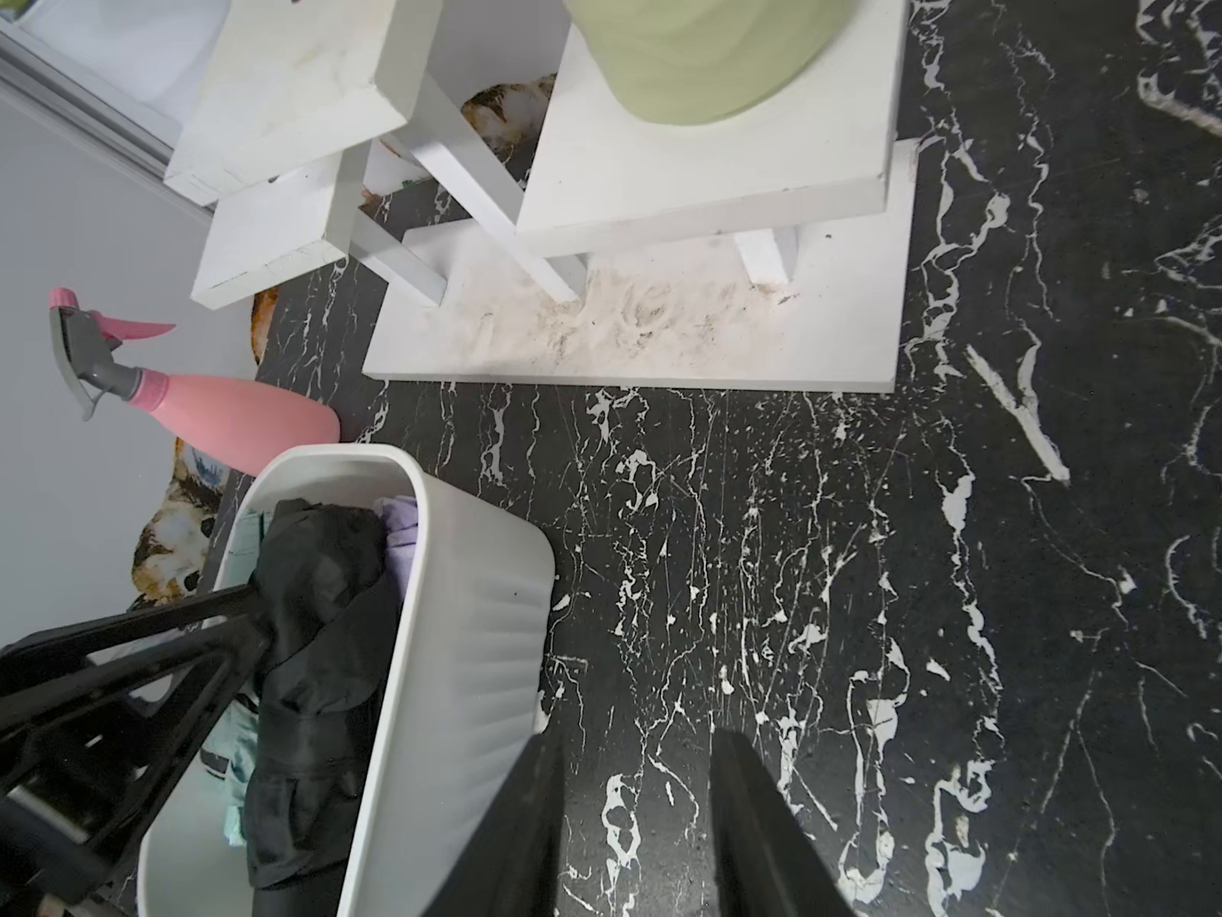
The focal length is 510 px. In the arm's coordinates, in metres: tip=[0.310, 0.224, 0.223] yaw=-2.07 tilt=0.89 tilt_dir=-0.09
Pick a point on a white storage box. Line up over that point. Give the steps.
White storage box: pixel (458, 708)
Going straight down, the gripper lands at: (815, 693)
Error right in the image ≈ -0.160 m
Error up in the image ≈ -0.007 m
Image right, in the arm's axes = (cos(yaw), sin(yaw)) = (cos(-2.07), sin(-2.07)) = (-0.479, -0.878)
Image up, in the arm's axes = (-sin(yaw), cos(yaw)) = (0.878, -0.479)
Move = error right × image right + error up × image up = -0.160 × (-0.479, -0.878) + (-0.007) × (0.878, -0.479) = (0.070, 0.144) m
Goal = tip + move = (0.310, 0.224) + (0.070, 0.144) = (0.380, 0.368) m
Length of the move = √(0.070² + 0.144²) = 0.160 m
Lined up before moving (within 0.02 m)? 0.160 ≥ 0.02, so no
